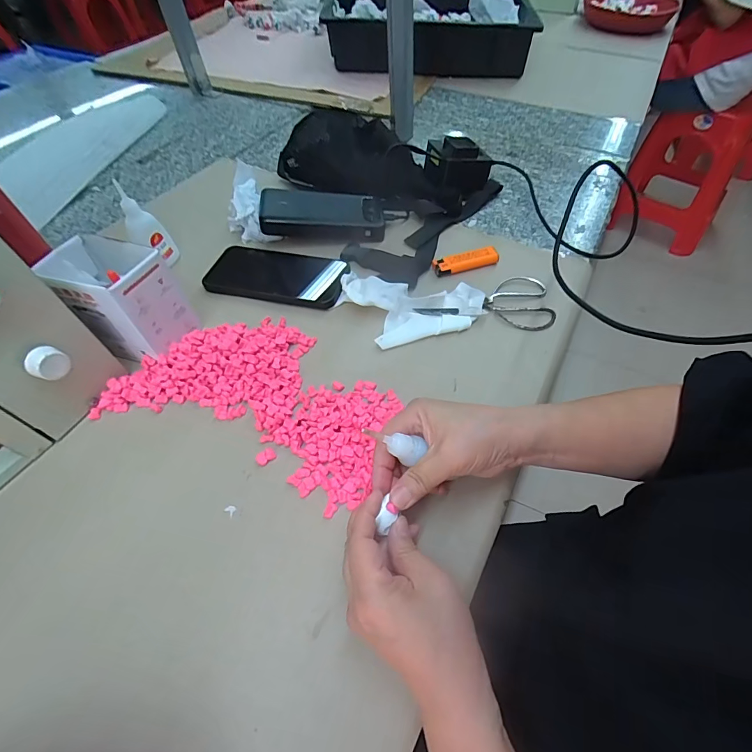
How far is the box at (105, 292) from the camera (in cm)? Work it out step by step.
Edge pixels: (73, 237), (176, 343)
Actual size: about 14.3 cm
Size in the image = sqrt((176 - 73)^2 + (343 - 237)^2) = 148 px
Focal length: about 400 px
Depth = focal length * actual size / size in the image = 400 * 14.3 / 148 = 38.6 cm
